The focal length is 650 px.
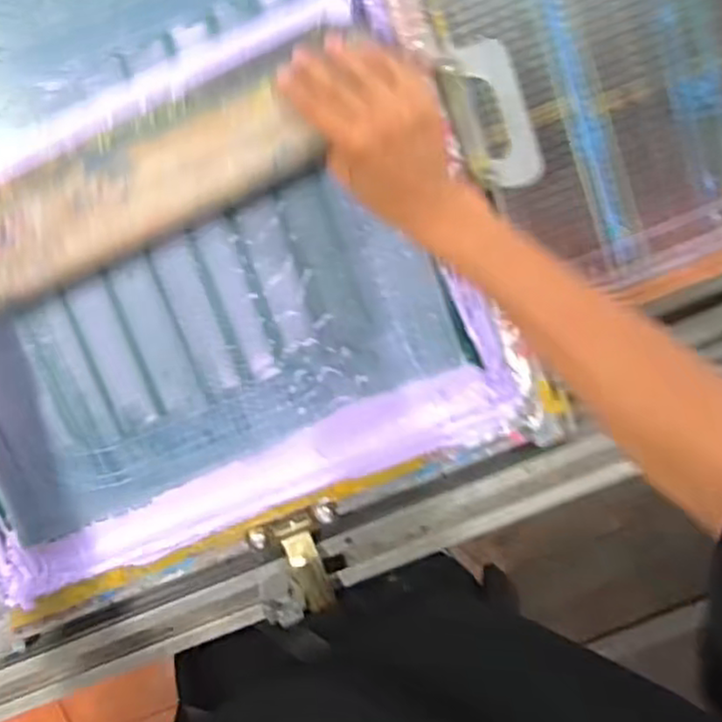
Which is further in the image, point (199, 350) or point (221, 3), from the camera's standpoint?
point (199, 350)

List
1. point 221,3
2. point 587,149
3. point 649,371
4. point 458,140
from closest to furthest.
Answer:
point 649,371 < point 221,3 < point 458,140 < point 587,149

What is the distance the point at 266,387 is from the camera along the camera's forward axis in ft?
1.996

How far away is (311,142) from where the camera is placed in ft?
1.524

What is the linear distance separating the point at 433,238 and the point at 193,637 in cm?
44.6

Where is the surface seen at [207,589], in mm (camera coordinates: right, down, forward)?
(-151, 207, 648)

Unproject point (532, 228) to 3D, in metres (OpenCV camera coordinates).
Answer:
(0.147, -0.128, 0.632)

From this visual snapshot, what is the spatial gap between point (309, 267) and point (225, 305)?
0.272 feet

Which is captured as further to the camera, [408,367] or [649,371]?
[408,367]

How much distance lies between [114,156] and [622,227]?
46.2cm

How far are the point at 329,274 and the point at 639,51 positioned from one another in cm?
33.4

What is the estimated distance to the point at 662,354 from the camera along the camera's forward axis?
43.2cm

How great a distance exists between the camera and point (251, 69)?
1.578 ft

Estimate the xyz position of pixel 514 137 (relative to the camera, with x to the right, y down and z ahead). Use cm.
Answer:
(11.6, -18.2, 53.4)

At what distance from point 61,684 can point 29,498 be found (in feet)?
0.602

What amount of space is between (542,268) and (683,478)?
0.449ft

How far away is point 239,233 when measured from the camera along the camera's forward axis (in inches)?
21.76

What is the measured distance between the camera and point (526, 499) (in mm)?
682

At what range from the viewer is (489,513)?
2.212 ft

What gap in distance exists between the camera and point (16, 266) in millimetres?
439

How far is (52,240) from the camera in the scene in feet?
1.442

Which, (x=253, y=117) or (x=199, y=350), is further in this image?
(x=199, y=350)

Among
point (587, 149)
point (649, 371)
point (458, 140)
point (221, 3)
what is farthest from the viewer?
point (587, 149)
